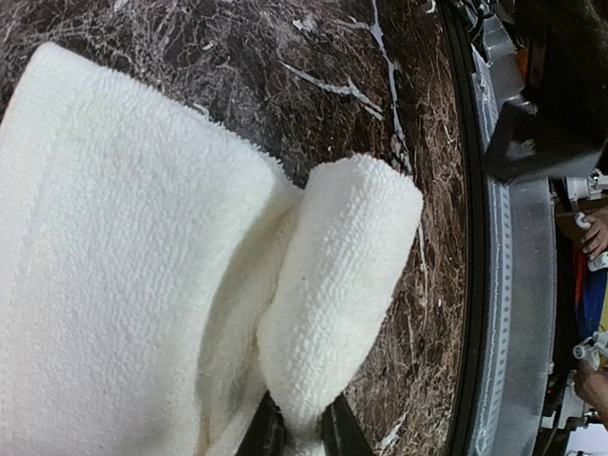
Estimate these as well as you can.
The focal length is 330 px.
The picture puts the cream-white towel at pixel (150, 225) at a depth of 0.08 meters.
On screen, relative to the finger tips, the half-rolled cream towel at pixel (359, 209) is higher.
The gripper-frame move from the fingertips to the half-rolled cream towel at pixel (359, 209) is 0.01 meters to the right, 0.06 meters up and 0.02 meters forward.
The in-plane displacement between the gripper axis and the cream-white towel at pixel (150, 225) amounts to 0.04 meters to the left and 0.05 meters up.
